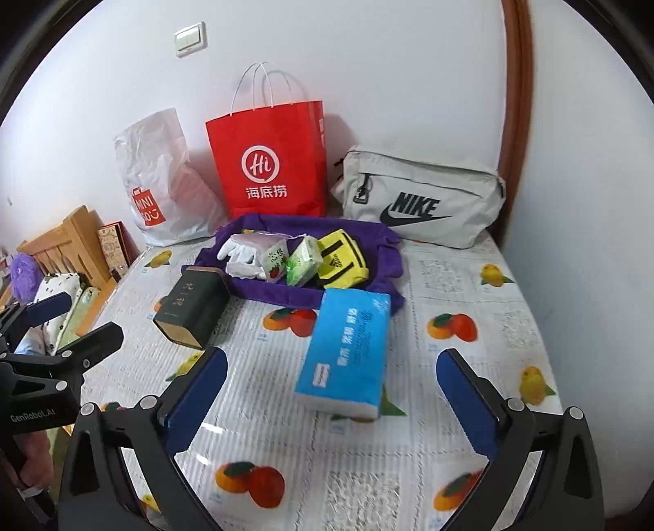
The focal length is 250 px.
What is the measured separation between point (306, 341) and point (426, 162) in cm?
39.3

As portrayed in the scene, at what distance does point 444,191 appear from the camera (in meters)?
0.435

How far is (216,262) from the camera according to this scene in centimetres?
45.3

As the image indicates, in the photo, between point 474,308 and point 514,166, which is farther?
point 514,166

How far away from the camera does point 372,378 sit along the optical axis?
0.241 m

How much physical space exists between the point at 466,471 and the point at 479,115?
0.714 m

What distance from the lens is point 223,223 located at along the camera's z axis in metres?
0.575

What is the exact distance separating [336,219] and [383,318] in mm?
277

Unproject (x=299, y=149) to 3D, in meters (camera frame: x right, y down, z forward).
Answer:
(-0.063, -0.247, 0.437)

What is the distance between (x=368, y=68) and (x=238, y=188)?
41.0cm

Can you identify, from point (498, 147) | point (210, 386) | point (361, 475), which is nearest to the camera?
point (210, 386)

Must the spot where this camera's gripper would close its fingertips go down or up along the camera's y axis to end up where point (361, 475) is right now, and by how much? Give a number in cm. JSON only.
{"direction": "down", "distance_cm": 17.5}

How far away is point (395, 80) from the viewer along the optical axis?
429 millimetres

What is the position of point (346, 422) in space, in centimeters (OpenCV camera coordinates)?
(1.6, 16.7, 25.5)

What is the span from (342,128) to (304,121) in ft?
0.507

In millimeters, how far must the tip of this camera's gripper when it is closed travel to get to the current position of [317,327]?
168

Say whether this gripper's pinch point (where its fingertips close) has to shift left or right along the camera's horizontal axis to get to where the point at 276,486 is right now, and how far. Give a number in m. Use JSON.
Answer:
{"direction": "left", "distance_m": 0.062}

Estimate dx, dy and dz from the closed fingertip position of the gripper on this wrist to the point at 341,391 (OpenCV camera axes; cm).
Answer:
(0.8, 7.6, 10.3)

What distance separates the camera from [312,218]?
0.517 m

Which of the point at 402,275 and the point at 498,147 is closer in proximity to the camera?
the point at 402,275

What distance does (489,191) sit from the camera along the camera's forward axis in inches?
16.65

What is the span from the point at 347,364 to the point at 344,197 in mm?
388

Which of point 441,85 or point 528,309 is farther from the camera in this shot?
point 441,85

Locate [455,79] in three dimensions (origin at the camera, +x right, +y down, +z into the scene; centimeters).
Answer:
(29.1, -47.2, 40.3)

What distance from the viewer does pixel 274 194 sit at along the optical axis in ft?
1.669

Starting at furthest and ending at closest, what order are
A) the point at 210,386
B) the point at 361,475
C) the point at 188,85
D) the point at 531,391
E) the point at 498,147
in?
the point at 498,147, the point at 188,85, the point at 531,391, the point at 361,475, the point at 210,386

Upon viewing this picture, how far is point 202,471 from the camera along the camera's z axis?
0.662ft
